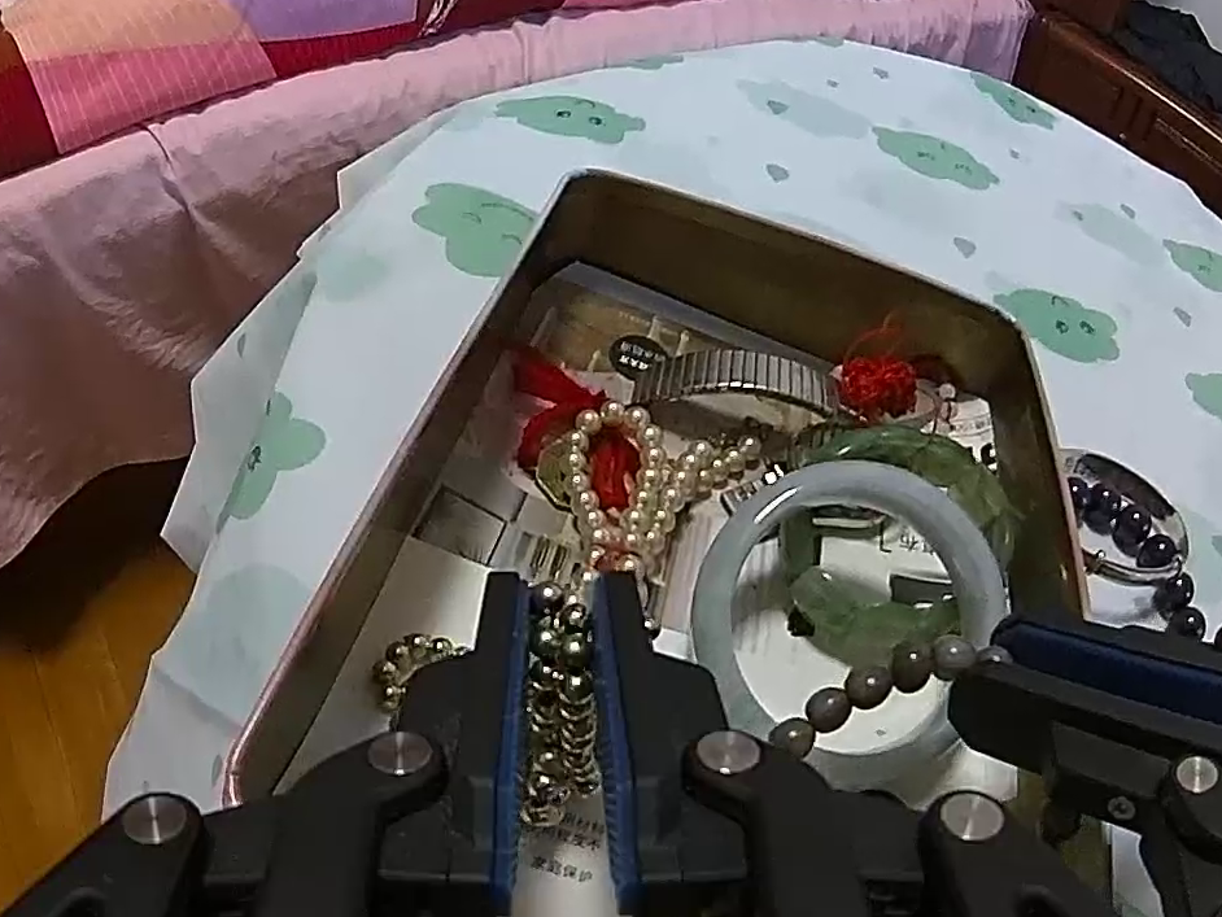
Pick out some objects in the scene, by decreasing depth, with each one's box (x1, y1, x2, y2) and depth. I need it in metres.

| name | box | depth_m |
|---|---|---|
| black bead bracelet | [1068, 475, 1205, 638] | 0.210 |
| pearl necklace | [566, 402, 761, 581] | 0.176 |
| pale jade bangle | [690, 462, 1007, 790] | 0.158 |

